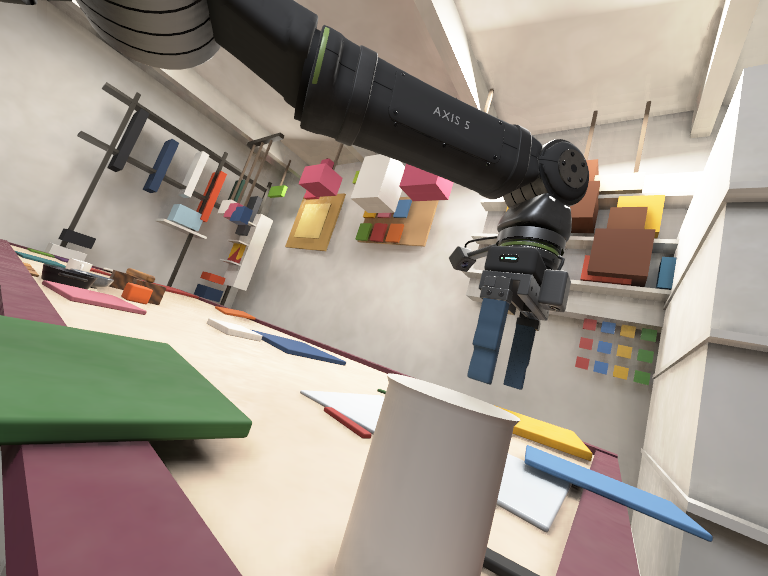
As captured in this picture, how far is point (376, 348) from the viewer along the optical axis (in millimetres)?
3088

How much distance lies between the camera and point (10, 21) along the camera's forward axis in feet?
9.503

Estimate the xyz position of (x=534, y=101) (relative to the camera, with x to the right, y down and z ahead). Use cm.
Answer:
(121.2, -150.2, 250.3)

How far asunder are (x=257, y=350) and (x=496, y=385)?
1.905 meters

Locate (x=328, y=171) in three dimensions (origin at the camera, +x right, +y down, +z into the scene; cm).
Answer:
(-54.0, -113.3, 302.4)

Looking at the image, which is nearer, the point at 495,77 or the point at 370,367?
the point at 370,367

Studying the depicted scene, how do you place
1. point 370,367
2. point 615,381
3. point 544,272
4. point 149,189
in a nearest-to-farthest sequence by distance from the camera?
point 544,272 → point 370,367 → point 615,381 → point 149,189

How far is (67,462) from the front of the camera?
0.199 metres

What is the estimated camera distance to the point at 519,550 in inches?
12.24

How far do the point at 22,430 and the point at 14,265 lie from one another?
1410mm

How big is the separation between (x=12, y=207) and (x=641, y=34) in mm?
5374

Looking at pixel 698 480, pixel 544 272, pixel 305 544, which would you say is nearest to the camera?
pixel 305 544

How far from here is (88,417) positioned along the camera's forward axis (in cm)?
22.4

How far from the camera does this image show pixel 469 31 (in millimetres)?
2133

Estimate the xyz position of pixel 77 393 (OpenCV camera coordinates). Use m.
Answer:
(-0.252, 0.087, 0.255)

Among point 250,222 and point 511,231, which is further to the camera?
point 250,222

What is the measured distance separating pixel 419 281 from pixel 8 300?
2685 millimetres

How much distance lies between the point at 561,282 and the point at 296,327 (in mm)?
3810

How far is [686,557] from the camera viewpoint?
71.3 centimetres

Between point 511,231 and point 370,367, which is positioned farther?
point 370,367

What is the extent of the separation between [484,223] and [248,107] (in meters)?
3.141

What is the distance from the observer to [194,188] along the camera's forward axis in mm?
3872

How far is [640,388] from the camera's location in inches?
74.72
